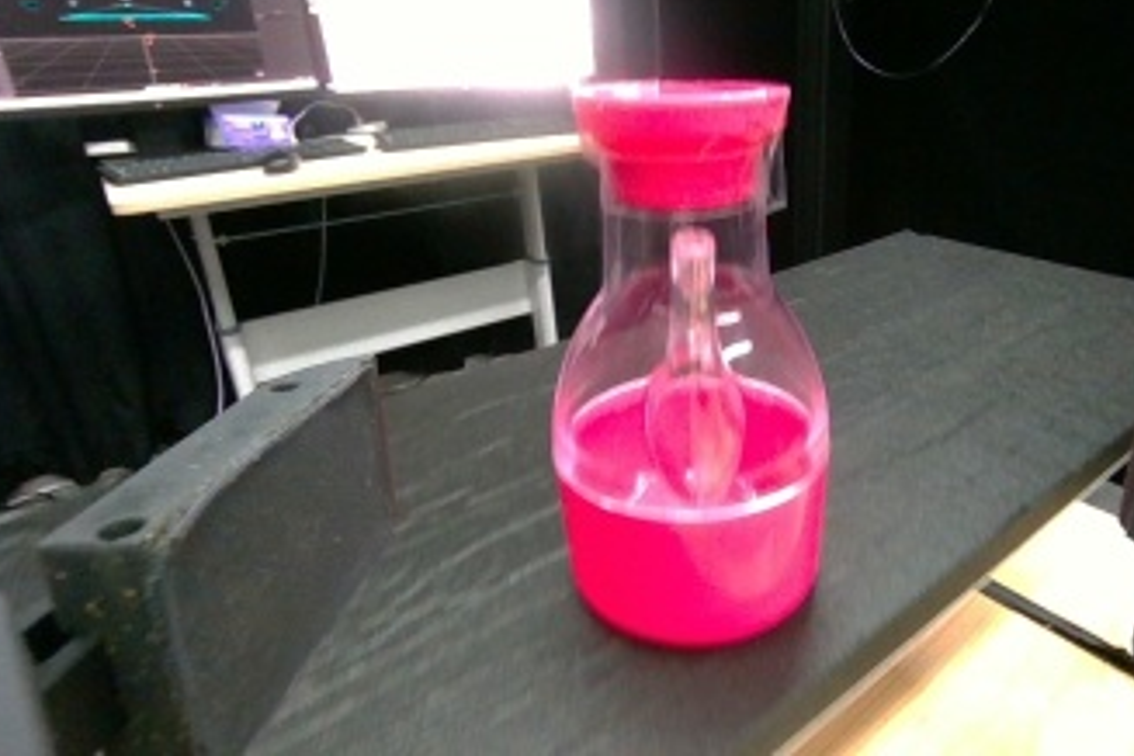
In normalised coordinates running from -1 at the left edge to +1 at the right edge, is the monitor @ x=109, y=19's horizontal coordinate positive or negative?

Negative

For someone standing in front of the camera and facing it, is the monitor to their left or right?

Right

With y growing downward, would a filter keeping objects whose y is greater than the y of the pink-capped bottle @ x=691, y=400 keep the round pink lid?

No

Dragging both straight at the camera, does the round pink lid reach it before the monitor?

Yes

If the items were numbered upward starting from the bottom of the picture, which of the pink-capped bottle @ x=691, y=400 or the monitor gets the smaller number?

The pink-capped bottle

